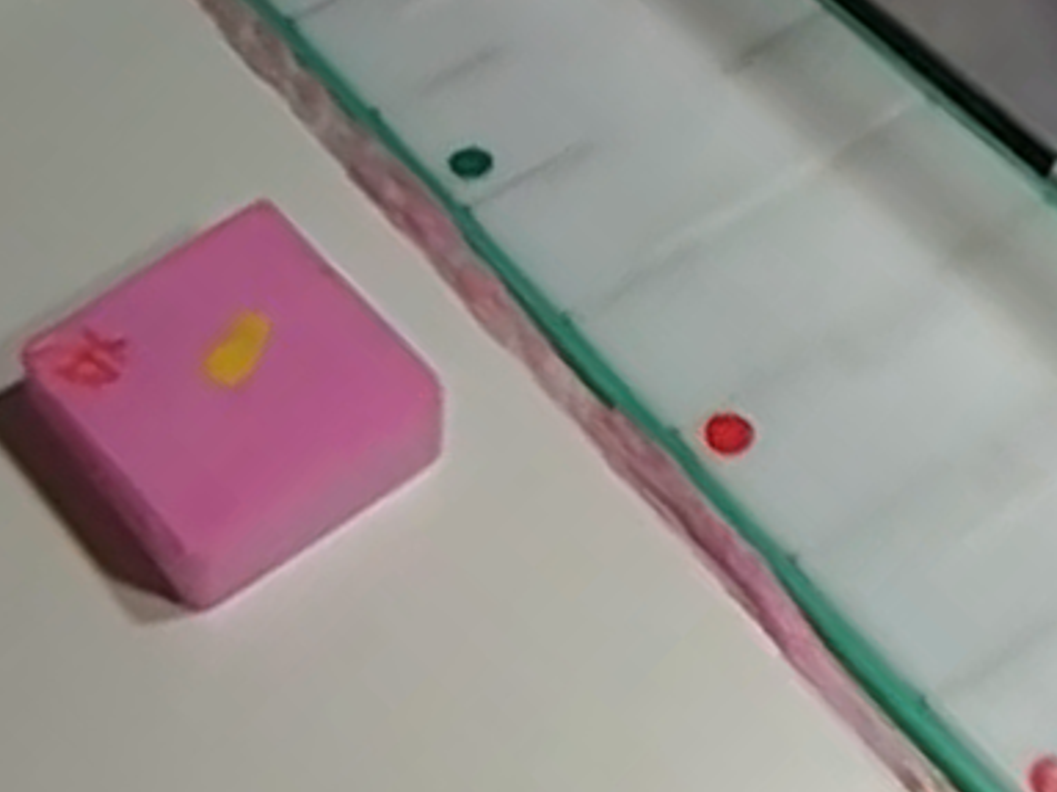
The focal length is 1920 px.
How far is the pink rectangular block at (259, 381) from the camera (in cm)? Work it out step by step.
Endpoints: (94, 511), (389, 322)
Actual span ≈ 7.6 cm
Apparent span = √((389 - 94)² + (511 - 322)²) = 350 px
Depth = focal length × actual span / apparent span = 1920 × 7.6 / 350 = 41.7 cm
